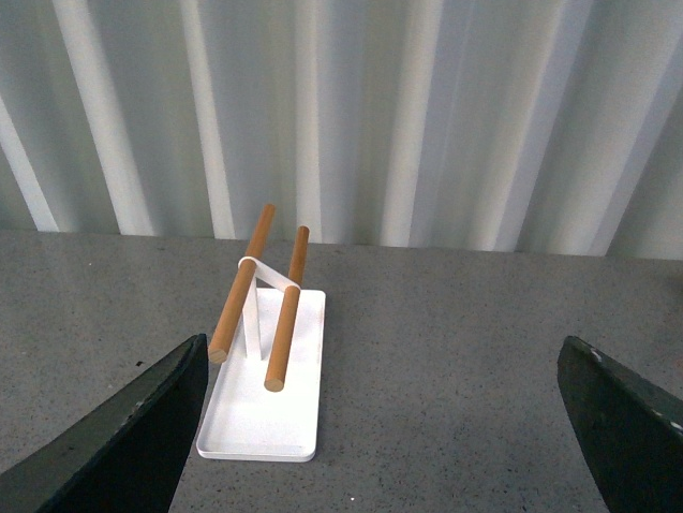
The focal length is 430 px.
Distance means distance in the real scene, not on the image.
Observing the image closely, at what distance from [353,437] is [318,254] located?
13.51 inches

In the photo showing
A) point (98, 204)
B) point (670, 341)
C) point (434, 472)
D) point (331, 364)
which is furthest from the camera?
point (98, 204)

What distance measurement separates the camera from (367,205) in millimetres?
698

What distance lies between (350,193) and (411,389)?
0.334 m

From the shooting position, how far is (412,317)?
565 mm

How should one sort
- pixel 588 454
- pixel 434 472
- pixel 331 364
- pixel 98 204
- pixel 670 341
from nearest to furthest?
pixel 588 454 → pixel 434 472 → pixel 331 364 → pixel 670 341 → pixel 98 204

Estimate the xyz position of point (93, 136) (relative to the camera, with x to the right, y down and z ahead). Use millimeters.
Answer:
(-361, -174, 621)

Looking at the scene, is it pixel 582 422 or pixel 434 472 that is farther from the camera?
pixel 434 472

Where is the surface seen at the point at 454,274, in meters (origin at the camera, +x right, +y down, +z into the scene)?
(0.174, 0.027, 0.662)

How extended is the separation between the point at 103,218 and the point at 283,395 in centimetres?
50.2

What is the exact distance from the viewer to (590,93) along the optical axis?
1.988 ft

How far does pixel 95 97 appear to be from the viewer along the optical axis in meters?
0.581

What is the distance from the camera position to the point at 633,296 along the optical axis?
0.632 meters

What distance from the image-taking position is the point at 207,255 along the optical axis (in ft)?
2.223

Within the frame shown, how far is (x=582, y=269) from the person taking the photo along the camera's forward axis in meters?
0.694

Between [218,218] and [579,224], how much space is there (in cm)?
58.8

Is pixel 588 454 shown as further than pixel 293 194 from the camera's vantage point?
No

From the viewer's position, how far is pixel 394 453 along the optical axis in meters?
0.391

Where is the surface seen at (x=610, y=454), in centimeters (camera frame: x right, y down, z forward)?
(5.3, 3.9, 8.2)

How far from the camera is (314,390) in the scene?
0.449 m

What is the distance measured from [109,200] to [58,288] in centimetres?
18.2

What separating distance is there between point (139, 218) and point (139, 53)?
25.1 centimetres

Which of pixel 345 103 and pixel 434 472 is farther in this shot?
pixel 345 103
